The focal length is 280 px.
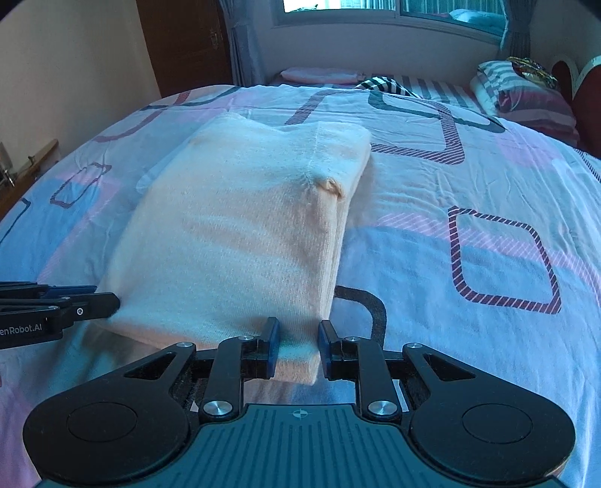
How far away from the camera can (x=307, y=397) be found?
0.453 ft

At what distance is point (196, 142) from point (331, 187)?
17.2cm

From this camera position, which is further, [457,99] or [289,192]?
[457,99]

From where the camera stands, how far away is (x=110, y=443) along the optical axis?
3.7 cm

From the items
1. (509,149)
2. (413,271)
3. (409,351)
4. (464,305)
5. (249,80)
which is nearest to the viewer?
(409,351)

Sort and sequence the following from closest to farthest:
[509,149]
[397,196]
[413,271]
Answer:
[413,271], [397,196], [509,149]

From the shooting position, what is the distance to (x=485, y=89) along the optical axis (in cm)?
110.2

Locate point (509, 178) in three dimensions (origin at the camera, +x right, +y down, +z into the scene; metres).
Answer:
(0.250, -0.097, 0.257)

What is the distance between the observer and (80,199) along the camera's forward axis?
0.993ft

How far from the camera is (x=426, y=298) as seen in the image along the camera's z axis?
0.174m

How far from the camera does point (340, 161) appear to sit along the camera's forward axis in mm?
225

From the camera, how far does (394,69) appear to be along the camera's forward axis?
151.2 cm

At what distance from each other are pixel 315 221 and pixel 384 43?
194.8 centimetres

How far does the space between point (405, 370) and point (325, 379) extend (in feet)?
0.223

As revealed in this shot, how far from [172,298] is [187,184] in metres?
0.109

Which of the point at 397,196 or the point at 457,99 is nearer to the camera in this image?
the point at 397,196

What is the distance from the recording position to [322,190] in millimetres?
192

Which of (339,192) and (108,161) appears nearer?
(339,192)

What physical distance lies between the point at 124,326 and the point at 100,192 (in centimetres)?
25.2

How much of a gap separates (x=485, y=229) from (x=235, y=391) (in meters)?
0.237

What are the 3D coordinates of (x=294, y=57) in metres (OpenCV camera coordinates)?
(-0.045, -1.447, 1.631)

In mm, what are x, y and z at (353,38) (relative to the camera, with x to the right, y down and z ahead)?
(353, -1495, 1436)

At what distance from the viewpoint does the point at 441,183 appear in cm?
25.3
